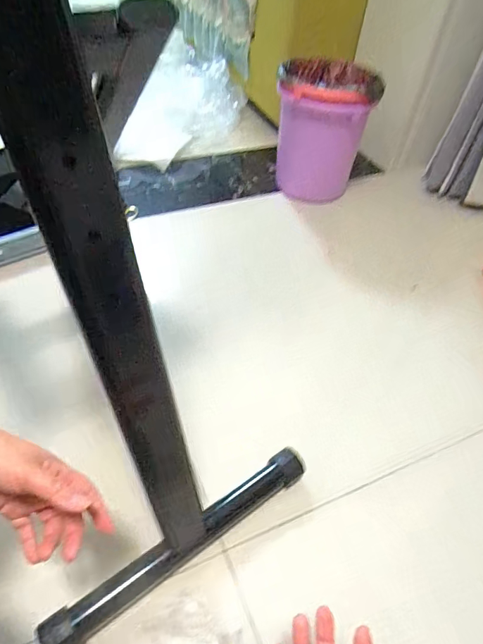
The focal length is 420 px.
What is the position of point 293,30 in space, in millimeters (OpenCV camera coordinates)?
(155, -869, 1266)

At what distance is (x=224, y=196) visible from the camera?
1.161 meters

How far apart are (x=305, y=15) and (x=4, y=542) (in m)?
1.435

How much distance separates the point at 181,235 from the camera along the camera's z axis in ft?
3.703

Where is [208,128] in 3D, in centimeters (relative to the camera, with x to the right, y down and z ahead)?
(-10.2, -60.1, 131.8)

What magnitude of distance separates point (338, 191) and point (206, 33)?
827 millimetres

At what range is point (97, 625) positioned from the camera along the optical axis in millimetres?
502

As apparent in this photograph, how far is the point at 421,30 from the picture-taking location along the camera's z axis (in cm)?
108.3

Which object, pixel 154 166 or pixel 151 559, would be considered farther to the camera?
pixel 154 166

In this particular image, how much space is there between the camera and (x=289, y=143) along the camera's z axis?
3.542 ft

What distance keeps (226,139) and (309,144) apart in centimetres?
38.1

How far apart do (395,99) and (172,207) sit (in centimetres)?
71.8

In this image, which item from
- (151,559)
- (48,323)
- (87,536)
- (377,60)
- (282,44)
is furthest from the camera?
(282,44)

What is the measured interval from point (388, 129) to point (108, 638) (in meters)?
1.367

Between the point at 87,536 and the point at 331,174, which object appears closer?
the point at 87,536

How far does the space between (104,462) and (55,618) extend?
0.314 metres

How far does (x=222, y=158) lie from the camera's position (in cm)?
129.1

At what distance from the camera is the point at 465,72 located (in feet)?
3.690

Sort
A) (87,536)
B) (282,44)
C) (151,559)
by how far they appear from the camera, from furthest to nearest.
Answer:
(282,44)
(87,536)
(151,559)

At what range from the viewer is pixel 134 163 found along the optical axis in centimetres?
122.7

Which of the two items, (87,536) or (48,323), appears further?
(48,323)

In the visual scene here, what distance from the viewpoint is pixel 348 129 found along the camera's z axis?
0.976 metres

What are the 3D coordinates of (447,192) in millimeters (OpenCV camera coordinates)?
(577, -364, 1189)
